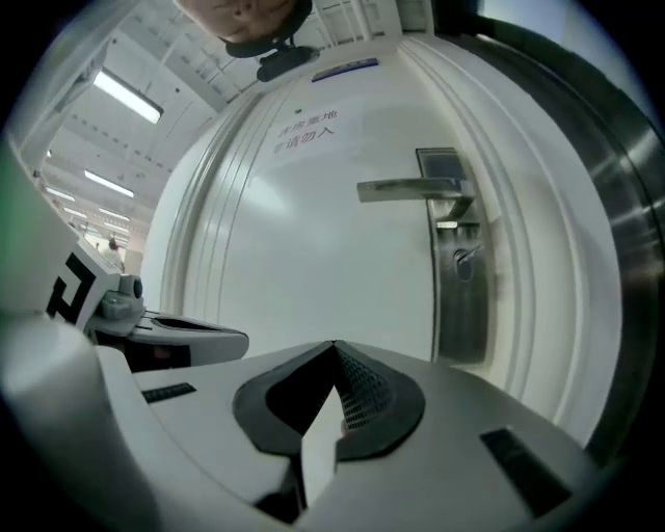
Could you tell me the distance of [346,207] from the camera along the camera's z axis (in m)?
0.238

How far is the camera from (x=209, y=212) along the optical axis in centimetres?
44.7

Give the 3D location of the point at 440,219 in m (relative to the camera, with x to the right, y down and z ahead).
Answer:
(0.134, -0.058, 0.172)

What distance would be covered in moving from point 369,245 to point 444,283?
106 mm

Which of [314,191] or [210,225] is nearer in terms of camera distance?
[314,191]

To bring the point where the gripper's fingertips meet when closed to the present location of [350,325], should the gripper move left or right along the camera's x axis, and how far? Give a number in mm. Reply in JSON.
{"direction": "right", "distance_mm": 29}

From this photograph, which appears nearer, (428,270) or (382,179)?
(428,270)

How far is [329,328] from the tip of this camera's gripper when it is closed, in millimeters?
109

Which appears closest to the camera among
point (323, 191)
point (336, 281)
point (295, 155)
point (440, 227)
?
point (440, 227)

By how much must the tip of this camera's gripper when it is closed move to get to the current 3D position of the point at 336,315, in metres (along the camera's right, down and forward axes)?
(0.010, 0.015, 0.104)

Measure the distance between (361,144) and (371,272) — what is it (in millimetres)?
245

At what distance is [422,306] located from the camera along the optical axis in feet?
0.561

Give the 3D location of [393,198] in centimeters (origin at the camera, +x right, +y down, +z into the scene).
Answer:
(6.3, -7.1, 15.4)

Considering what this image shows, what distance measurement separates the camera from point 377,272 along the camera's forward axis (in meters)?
0.201

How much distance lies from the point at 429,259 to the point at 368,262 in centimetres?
7.9

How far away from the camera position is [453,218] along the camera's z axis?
0.535 feet

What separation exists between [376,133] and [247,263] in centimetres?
36.7

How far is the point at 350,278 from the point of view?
8.40 inches

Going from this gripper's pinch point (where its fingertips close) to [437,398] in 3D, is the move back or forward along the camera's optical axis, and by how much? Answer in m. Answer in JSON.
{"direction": "back", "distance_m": 0.064}

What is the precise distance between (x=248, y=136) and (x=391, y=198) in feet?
2.251

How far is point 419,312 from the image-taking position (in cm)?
17.1

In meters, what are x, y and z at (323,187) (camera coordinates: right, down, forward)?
(-0.018, -0.141, 0.264)

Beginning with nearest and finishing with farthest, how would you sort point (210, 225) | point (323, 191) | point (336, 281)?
point (336, 281) → point (323, 191) → point (210, 225)

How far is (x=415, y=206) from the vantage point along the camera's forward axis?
0.197 m

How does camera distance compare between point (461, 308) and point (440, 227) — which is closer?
point (461, 308)

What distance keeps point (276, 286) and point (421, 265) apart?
0.735 feet

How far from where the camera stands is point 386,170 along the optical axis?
0.224 m
